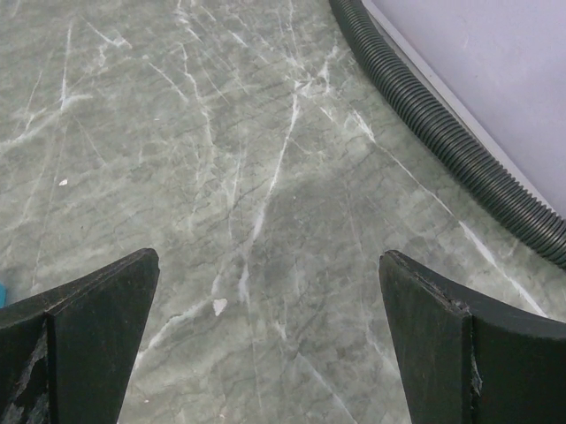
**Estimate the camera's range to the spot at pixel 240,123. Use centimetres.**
It's about 27.7 centimetres away.

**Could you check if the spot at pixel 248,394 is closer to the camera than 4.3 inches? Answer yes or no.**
No

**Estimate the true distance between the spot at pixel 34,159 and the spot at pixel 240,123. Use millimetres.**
Approximately 141 millimetres.

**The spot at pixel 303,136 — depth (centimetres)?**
I'd estimate 27.3 centimetres.

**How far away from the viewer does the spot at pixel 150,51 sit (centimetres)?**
It's 31.3 centimetres away.

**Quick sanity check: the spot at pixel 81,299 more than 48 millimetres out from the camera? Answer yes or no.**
Yes

